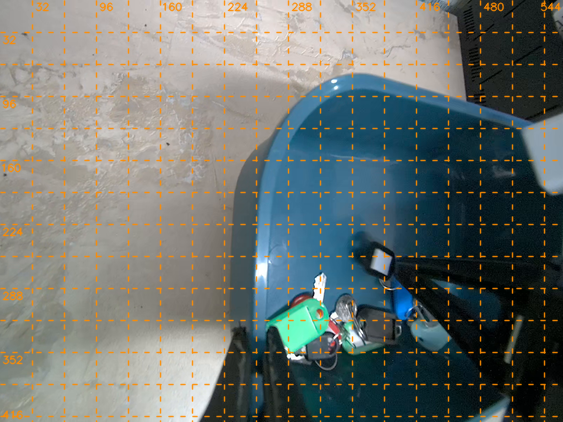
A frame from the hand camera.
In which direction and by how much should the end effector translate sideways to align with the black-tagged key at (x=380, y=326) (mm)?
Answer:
Right by 93mm.
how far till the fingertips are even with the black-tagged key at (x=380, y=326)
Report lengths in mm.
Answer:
60mm.
